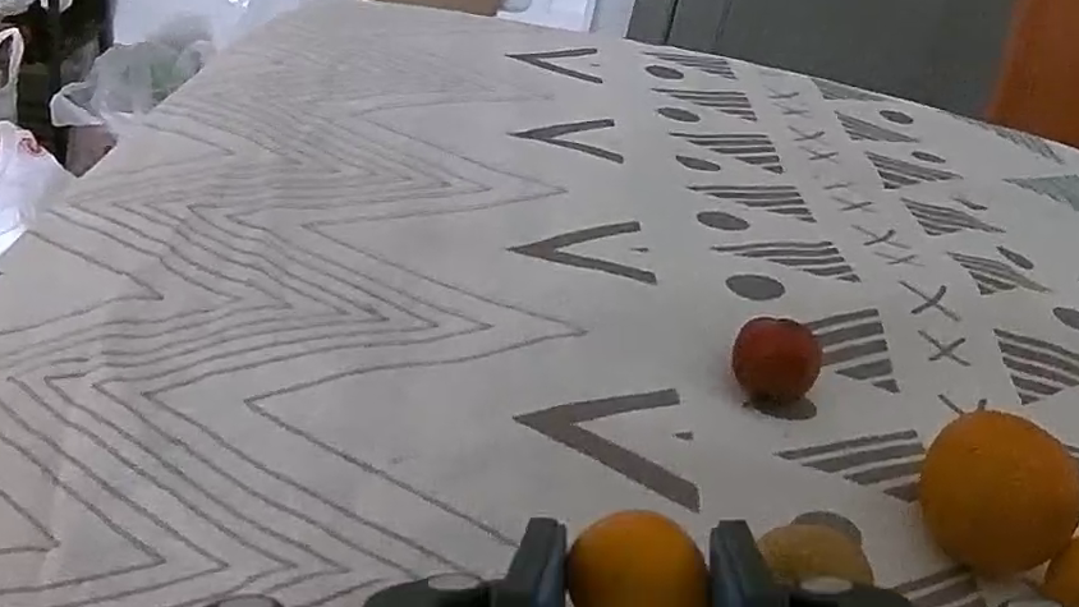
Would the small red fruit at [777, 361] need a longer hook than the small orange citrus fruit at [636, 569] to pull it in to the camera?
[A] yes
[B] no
A
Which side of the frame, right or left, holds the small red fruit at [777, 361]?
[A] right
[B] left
A
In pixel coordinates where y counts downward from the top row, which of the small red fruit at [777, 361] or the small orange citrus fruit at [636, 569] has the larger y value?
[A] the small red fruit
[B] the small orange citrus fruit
B
